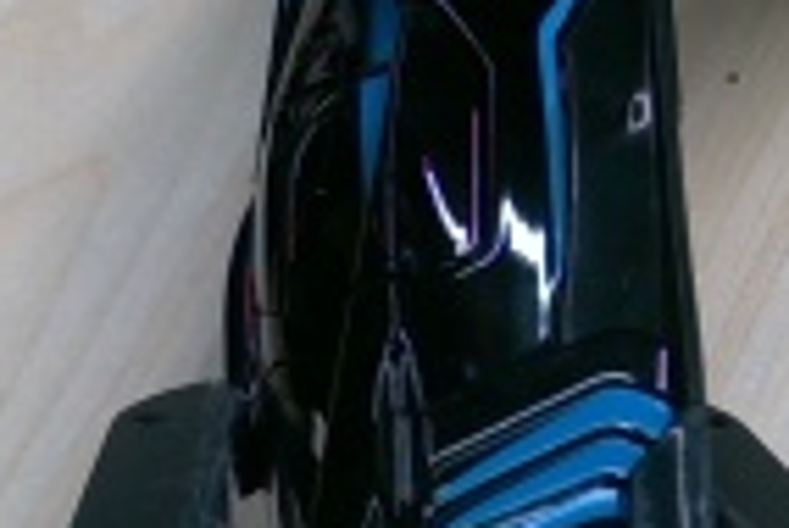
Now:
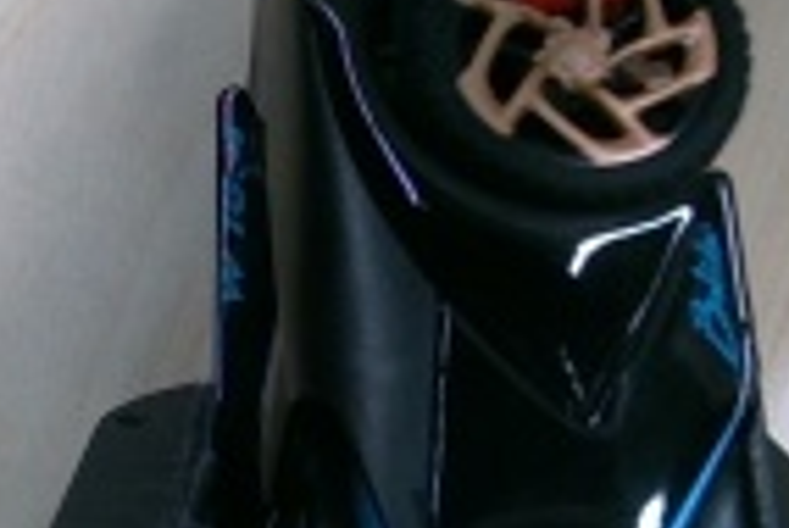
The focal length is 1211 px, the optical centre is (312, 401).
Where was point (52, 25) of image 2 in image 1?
out of view
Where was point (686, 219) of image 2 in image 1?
moved
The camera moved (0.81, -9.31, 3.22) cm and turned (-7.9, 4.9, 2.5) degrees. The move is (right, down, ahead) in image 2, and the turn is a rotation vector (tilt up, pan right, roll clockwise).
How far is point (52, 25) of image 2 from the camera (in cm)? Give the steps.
Same point in image 1: out of view, so can't triangulate
Depth by eye ≈ 15.1 cm
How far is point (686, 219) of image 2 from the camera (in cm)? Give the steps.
Same point in image 1: it moved, so can't triangulate
Depth by eye ≈ 7.3 cm
